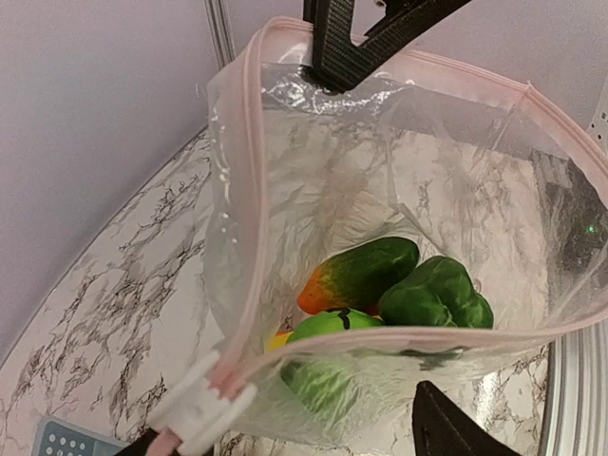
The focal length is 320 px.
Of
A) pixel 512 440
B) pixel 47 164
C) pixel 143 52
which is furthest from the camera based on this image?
pixel 143 52

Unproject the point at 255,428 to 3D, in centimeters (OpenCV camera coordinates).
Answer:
(-5.1, 18.1, 25.9)

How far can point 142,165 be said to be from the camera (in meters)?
0.574

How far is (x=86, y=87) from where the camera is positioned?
15.99 inches

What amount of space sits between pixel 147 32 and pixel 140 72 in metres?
0.082

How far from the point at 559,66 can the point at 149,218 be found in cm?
79.2

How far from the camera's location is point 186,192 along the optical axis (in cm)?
53.7

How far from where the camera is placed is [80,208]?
1.513 feet

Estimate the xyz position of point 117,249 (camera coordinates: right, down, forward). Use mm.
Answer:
(-315, 24, 460)

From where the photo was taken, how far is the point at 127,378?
0.319m

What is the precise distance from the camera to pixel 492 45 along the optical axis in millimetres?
453

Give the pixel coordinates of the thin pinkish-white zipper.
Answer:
[255, 191]

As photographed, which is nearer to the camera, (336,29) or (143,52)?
(336,29)

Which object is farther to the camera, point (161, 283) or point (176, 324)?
point (161, 283)

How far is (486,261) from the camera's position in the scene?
0.386 metres

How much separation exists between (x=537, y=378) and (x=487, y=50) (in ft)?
1.782

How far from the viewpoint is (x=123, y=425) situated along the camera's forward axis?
0.919ft

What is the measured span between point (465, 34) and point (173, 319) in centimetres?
66.5
